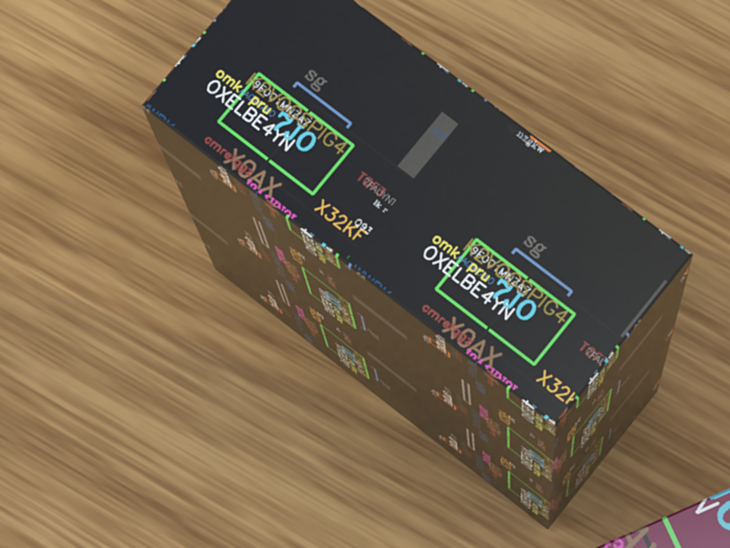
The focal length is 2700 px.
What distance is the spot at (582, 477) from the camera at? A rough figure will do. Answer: Roughly 36 in
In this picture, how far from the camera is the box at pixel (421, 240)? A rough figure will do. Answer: Roughly 30 in
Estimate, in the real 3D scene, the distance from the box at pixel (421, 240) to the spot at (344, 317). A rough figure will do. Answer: Roughly 4 in
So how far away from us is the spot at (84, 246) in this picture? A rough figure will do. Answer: Roughly 38 in
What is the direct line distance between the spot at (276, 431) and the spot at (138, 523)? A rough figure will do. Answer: Roughly 2 in
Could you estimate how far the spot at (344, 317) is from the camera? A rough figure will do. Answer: Roughly 33 in
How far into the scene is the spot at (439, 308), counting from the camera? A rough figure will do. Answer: Roughly 30 in
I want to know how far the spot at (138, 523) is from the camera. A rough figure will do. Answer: Roughly 37 in
